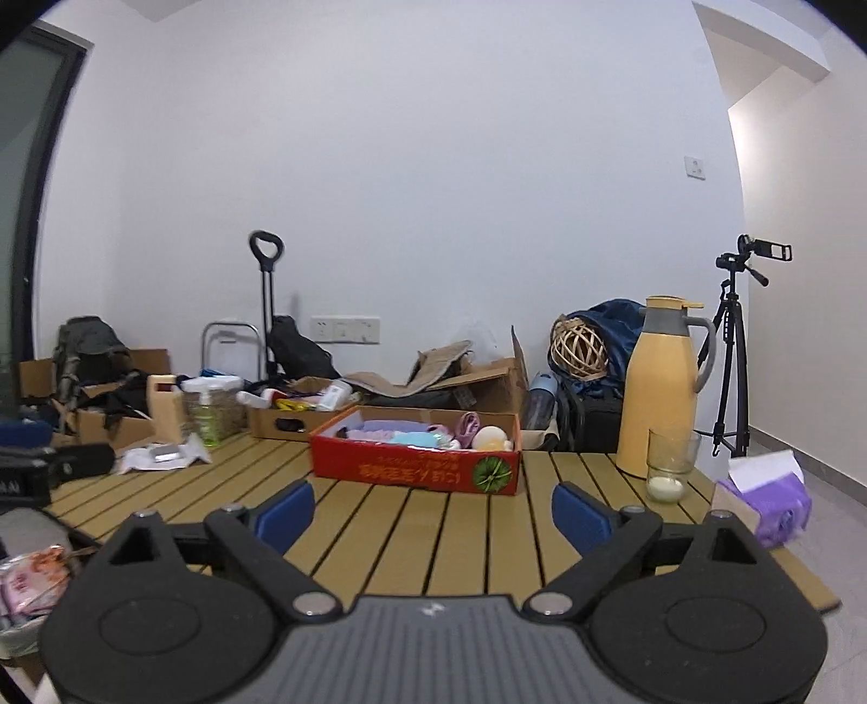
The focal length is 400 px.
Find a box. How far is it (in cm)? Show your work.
Pixel: (374, 463)
Edge pixels: (310, 443), (520, 454)
Span in pixels = √((520 − 310)² + (454 − 443)²) = 210 px
Actual span ≈ 32.0 cm
Distance from the camera = focal length × actual span ÷ span in pixels = 400 × 32.0 ÷ 210 = 61.0 cm
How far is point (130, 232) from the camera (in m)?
1.40
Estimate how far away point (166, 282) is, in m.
1.43
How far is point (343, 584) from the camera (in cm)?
36.5
